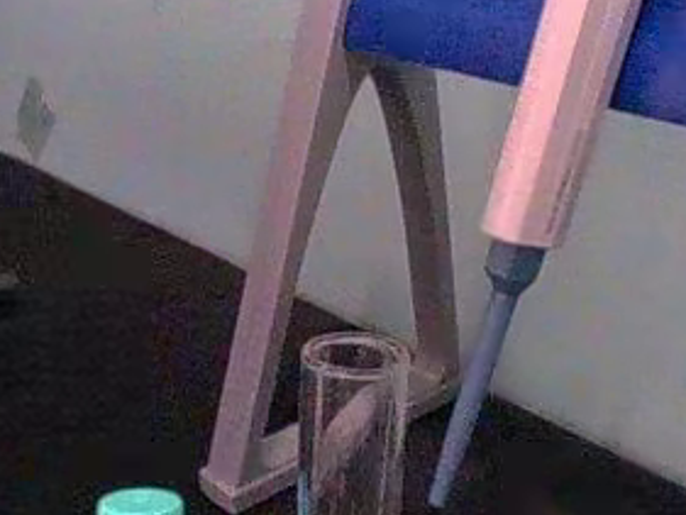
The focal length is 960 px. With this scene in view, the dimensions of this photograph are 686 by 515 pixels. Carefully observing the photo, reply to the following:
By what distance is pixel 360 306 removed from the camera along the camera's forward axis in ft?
1.999

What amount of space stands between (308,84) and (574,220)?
16.5 centimetres

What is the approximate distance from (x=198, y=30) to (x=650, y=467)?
0.403 metres

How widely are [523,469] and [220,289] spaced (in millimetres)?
261

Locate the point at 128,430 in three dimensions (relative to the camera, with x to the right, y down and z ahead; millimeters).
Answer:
(-112, 90, 496)

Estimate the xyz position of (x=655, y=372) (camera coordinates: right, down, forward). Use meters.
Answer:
(0.151, 0.055, 0.471)

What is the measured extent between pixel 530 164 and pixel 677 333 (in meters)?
0.202

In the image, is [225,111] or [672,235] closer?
[672,235]

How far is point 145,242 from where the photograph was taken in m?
0.722

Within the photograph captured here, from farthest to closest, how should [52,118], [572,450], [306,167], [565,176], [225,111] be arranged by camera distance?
[52,118] → [225,111] → [572,450] → [306,167] → [565,176]

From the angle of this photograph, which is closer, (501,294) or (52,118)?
(501,294)

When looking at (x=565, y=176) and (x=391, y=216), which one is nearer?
(x=565, y=176)

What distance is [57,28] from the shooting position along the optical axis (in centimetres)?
79.4

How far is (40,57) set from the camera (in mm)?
827

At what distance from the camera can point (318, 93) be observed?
1.283 ft

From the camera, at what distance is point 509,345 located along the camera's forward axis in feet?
1.743

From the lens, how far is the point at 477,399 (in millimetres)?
326

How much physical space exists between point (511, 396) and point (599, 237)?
0.112 meters

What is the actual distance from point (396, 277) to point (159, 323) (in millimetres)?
153

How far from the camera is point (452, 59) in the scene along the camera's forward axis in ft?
1.151

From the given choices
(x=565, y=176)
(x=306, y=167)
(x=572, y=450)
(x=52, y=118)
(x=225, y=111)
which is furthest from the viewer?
(x=52, y=118)

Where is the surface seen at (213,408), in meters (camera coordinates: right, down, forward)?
(-0.070, 0.082, 0.518)

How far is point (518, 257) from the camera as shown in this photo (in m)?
0.304
